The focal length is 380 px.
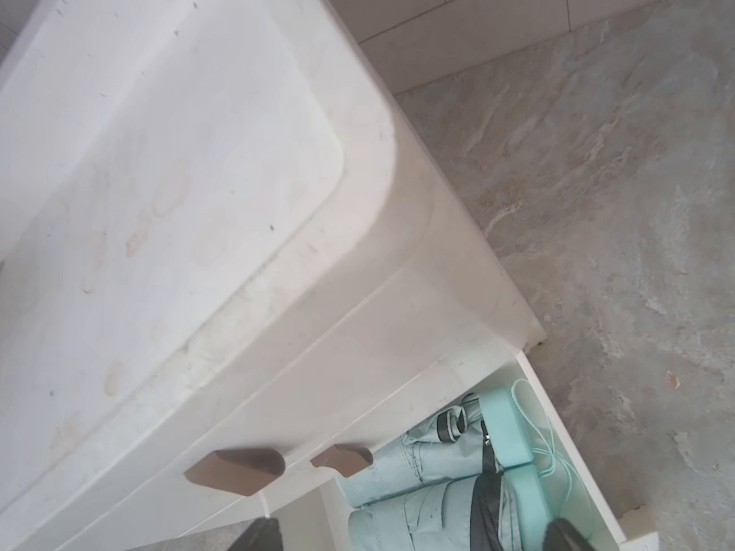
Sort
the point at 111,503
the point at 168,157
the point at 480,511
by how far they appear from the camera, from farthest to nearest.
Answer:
the point at 480,511 → the point at 168,157 → the point at 111,503

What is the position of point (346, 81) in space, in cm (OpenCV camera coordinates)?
(-0.5, -4.6, 10.5)

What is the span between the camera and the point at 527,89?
0.371 meters

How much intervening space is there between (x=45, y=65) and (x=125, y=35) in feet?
0.135

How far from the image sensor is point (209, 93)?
0.582 ft

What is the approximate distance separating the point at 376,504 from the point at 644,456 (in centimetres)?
20.3

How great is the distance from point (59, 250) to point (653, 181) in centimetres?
39.8

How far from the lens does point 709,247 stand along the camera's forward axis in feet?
0.812

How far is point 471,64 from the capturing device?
406 millimetres

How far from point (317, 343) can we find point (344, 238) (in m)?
0.038

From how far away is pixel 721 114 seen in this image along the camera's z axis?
26.9 centimetres

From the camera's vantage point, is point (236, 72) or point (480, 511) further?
point (480, 511)

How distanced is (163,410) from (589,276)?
29.6cm

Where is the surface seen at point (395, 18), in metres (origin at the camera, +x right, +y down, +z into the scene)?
(0.029, -0.222, 0.378)

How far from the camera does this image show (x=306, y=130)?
0.434 ft

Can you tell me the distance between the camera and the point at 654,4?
32.5 centimetres

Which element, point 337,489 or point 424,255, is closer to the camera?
point 424,255

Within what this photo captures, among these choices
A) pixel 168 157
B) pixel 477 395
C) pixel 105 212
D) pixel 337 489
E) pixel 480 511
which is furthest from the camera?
pixel 337 489

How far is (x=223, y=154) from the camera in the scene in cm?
15.8

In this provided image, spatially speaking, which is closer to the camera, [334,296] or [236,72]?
[334,296]

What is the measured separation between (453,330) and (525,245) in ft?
0.658

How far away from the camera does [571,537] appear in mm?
72

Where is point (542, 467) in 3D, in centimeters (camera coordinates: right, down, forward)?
(12.6, 12.9, 24.8)
